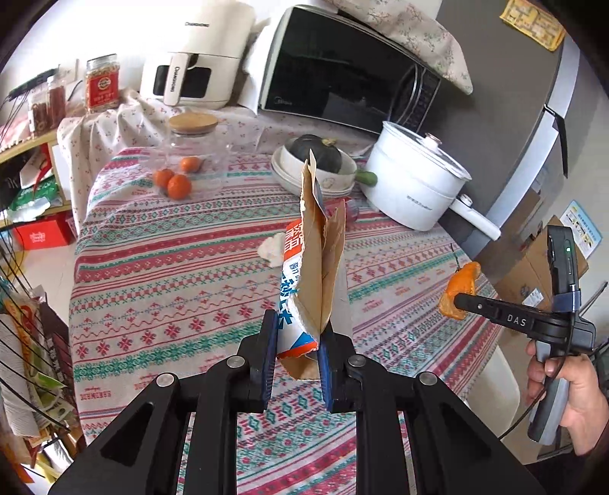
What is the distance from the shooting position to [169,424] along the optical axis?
0.047 metres

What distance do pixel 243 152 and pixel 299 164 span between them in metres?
0.189

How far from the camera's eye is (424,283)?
1.213ft

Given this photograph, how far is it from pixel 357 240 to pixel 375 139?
0.380 metres

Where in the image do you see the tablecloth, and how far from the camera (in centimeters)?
(160, 274), 24.3 centimeters

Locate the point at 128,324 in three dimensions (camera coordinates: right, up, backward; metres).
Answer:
(-0.178, -0.071, -0.191)

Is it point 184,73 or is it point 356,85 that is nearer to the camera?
point 184,73

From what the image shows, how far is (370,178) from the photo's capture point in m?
0.443

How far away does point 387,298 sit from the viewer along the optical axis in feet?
1.050

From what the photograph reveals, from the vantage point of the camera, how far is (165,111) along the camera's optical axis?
1.194 ft

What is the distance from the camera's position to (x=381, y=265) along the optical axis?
0.366 metres

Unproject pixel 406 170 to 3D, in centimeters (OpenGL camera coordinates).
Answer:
(20.7, 16.4, -39.2)

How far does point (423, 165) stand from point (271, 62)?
0.346 meters

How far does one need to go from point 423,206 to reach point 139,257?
1.619 ft

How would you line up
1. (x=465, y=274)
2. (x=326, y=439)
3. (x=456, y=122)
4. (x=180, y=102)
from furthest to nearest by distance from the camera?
(x=456, y=122)
(x=180, y=102)
(x=465, y=274)
(x=326, y=439)

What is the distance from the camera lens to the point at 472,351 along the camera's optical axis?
0.288 m

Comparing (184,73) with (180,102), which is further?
(180,102)

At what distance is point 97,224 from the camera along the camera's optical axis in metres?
0.252
